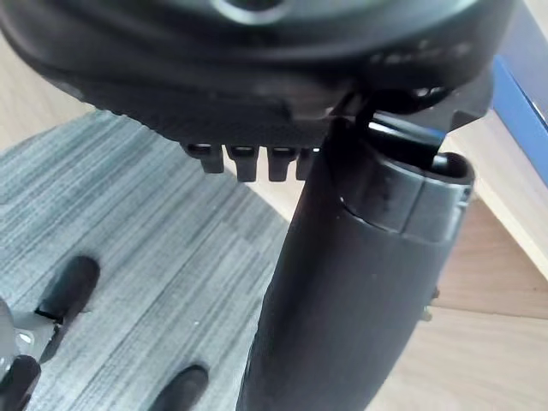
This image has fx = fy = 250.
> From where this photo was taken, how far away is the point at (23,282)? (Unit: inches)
Around 17.8 inches.
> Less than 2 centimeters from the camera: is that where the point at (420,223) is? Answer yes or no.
No.
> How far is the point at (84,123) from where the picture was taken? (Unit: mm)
Around 536 millimeters.
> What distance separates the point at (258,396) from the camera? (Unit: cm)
Around 7.6 centimeters.
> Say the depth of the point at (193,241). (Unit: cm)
Around 59.1 centimeters.
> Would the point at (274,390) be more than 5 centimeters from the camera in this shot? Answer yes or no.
Yes.
